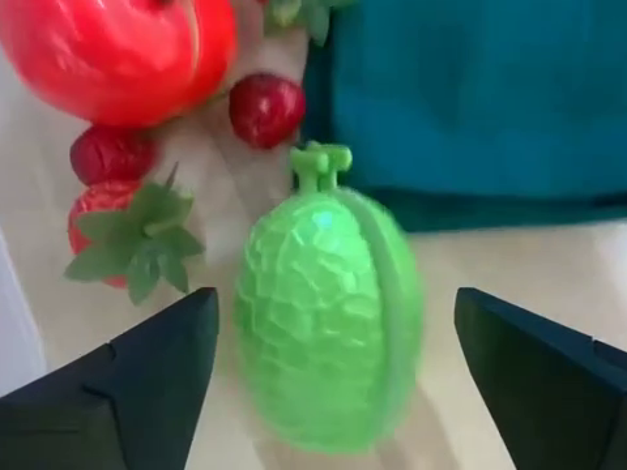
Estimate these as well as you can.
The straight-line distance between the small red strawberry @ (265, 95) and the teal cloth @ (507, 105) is 7.4 centimetres.
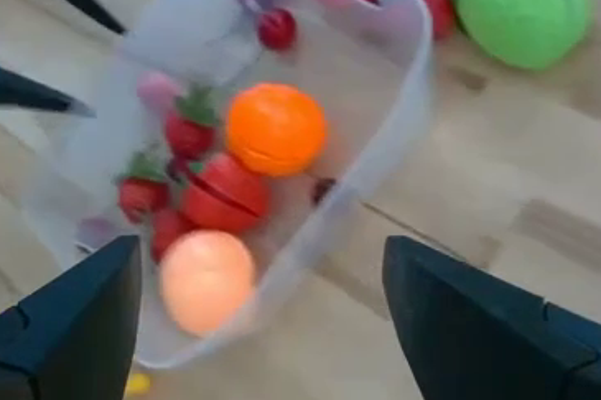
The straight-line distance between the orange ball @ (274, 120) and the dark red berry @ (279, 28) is 7.2 centimetres.
